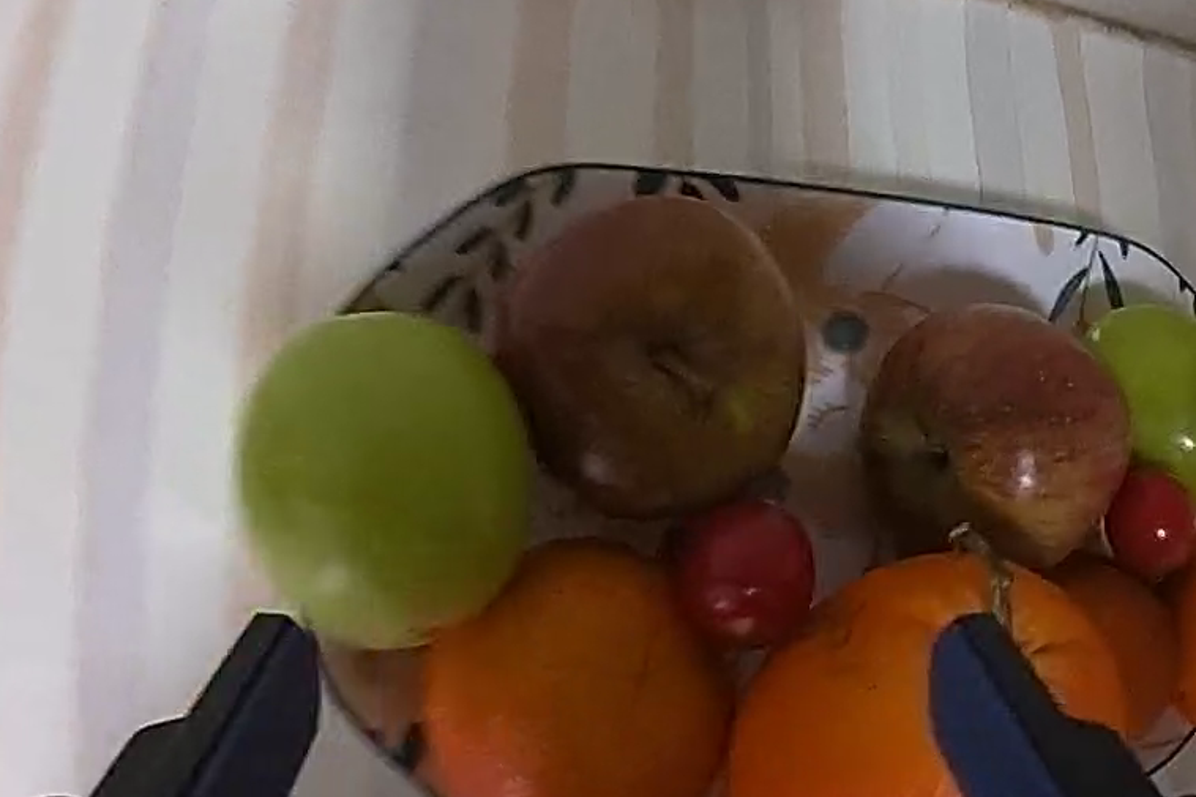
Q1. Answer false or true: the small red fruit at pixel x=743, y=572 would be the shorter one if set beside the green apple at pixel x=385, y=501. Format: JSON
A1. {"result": "true"}

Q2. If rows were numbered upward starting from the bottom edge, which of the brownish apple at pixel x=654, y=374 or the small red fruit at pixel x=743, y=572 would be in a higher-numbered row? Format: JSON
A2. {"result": "the brownish apple"}

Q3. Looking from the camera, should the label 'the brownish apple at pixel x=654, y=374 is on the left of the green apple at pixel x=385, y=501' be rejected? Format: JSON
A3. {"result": "yes"}

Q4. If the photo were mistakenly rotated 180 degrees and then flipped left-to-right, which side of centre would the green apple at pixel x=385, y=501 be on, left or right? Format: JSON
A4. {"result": "left"}

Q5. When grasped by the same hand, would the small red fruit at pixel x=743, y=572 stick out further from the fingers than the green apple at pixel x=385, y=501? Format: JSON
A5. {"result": "no"}

